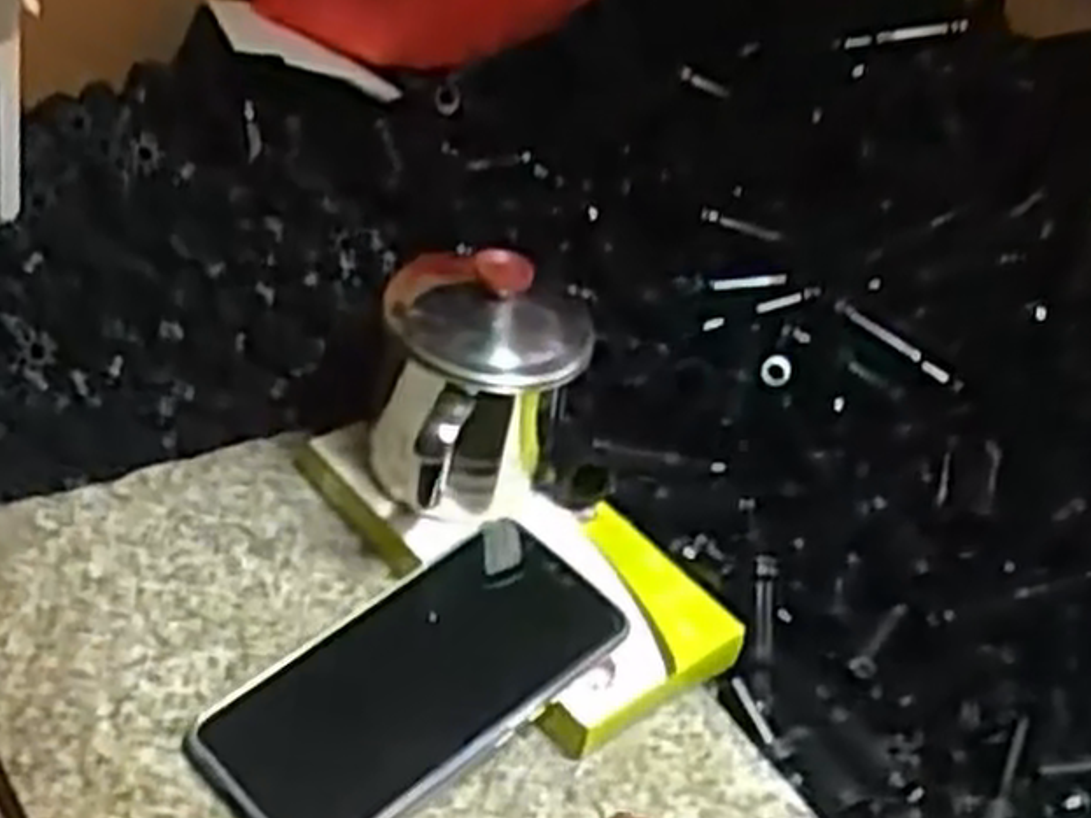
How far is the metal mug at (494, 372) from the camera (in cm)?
53.4
